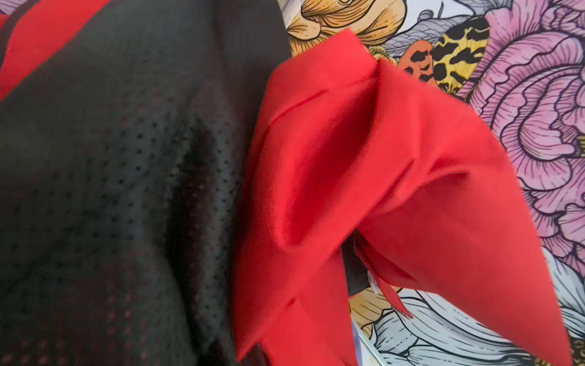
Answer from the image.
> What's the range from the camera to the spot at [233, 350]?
73 mm.
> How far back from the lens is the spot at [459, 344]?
398 mm.
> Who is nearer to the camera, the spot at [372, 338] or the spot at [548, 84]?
The spot at [548, 84].
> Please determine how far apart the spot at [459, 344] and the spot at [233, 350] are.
407 mm.
